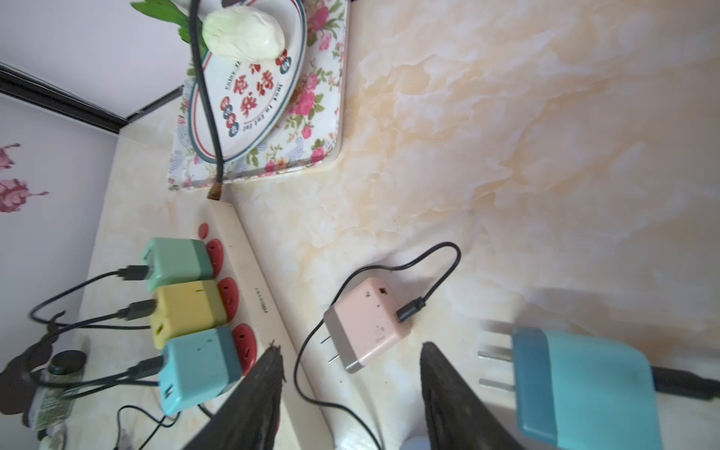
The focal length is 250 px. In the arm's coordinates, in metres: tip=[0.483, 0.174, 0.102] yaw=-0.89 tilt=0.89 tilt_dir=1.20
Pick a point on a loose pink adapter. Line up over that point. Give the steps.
Loose pink adapter: pixel (366, 323)
Spot straight below the gripper: (421, 332)
Error right in the image ≈ -0.028 m
Error up in the image ≈ 0.006 m
Image right, in the arm's axes = (cos(yaw), sin(yaw)) = (cos(-0.89), sin(-0.89)) = (0.629, -0.777)
Image up, in the arm's axes = (-sin(yaw), cos(yaw)) = (0.777, 0.629)
Move = error right · image right + error up · image up = -0.028 · (0.629, -0.777) + 0.006 · (0.777, 0.629) = (-0.013, 0.026) m
Goal = tip + move = (0.483, 0.174) + (-0.013, 0.026) = (0.470, 0.200) m
Length of the move = √((-0.013)² + 0.026²) = 0.029 m
Lined up before the move (within 0.02 m)? 0.029 ≥ 0.02, so no
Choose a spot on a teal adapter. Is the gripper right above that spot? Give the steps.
Teal adapter: pixel (584, 389)
Spot straight below the gripper: (421, 332)
Error right in the image ≈ 0.076 m
Error up in the image ≈ -0.013 m
Image right, in the arm's axes = (cos(yaw), sin(yaw)) = (cos(-0.89), sin(-0.89)) = (0.629, -0.777)
Image up, in the arm's axes = (-sin(yaw), cos(yaw)) = (0.777, 0.629)
Move = error right · image right + error up · image up = 0.076 · (0.629, -0.777) + (-0.013) · (0.777, 0.629) = (0.038, -0.067) m
Goal = tip + move = (0.483, 0.174) + (0.038, -0.067) = (0.521, 0.107) m
Length of the move = √(0.038² + (-0.067)²) = 0.077 m
Lined up (within 0.02 m)? 0.077 ≥ 0.02, so no
